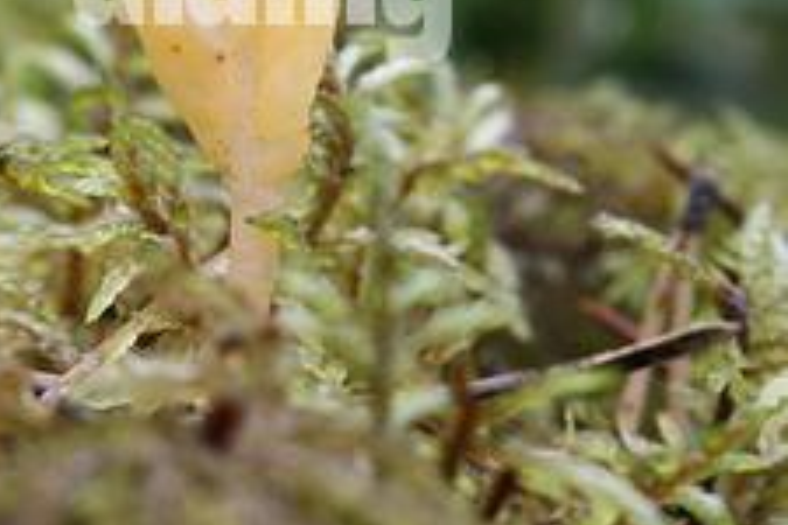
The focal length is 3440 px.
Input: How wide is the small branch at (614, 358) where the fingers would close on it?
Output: roughly 0.2 cm
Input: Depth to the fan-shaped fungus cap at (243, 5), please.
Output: roughly 28.0 cm
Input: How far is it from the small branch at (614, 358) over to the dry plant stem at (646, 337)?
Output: roughly 4.4 cm
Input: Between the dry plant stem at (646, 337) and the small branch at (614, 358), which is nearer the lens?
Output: the small branch
